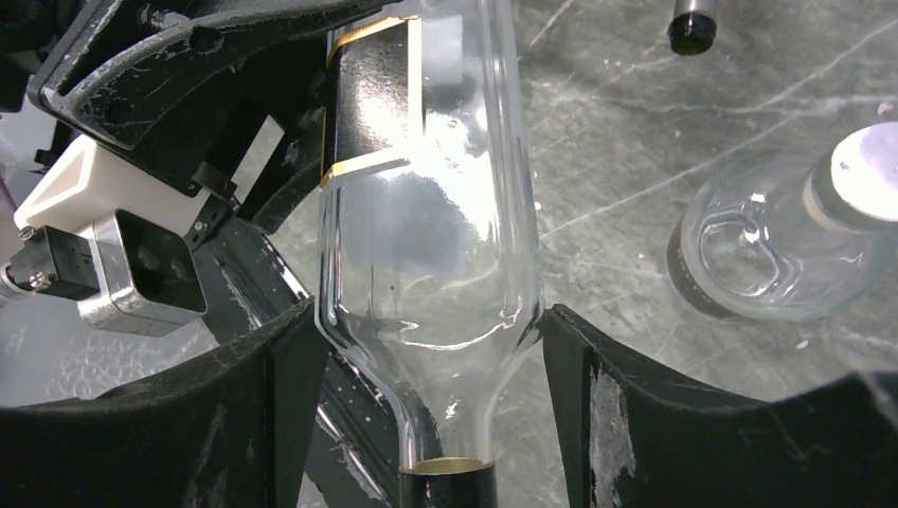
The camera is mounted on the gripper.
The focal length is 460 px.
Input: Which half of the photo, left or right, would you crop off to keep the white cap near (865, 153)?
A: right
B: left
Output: B
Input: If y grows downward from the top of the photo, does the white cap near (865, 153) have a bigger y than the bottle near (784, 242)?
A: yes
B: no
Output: B
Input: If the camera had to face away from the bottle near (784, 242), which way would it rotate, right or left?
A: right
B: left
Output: B
